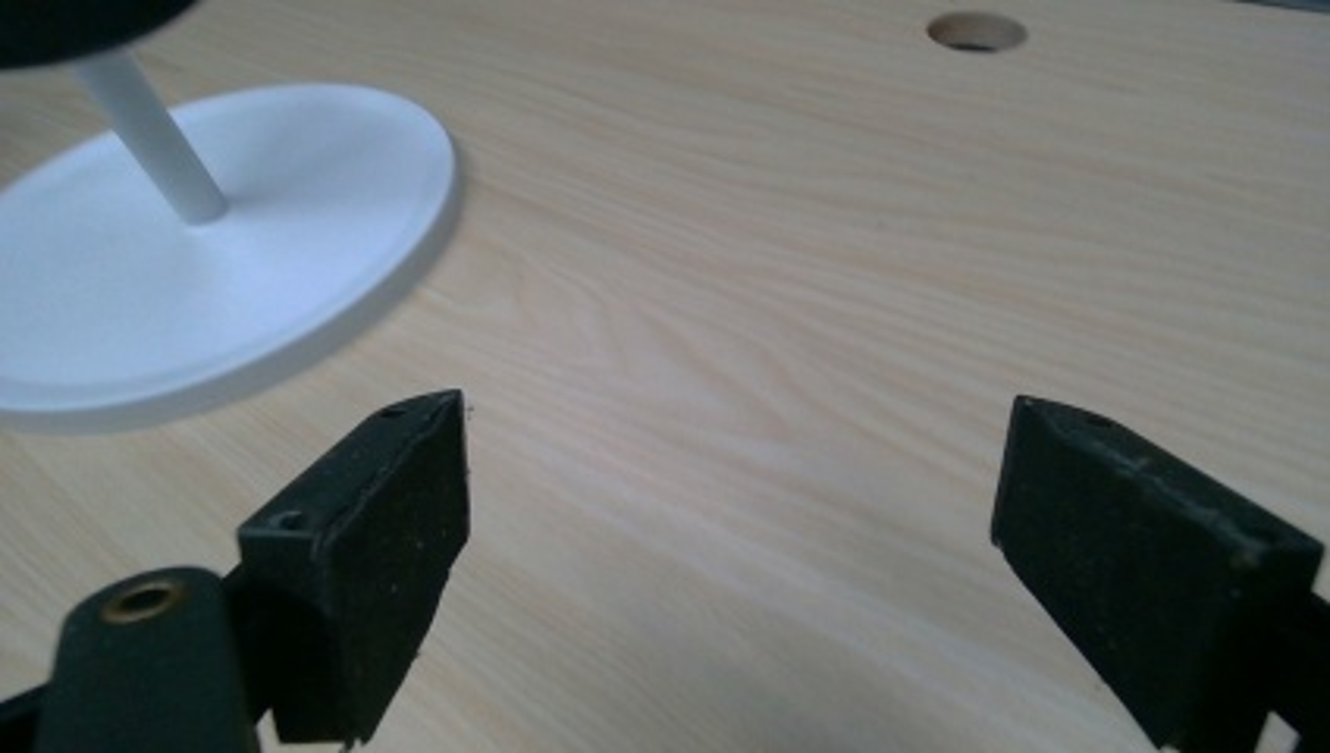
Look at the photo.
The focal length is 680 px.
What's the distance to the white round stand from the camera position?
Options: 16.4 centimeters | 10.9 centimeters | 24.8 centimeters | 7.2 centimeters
24.8 centimeters
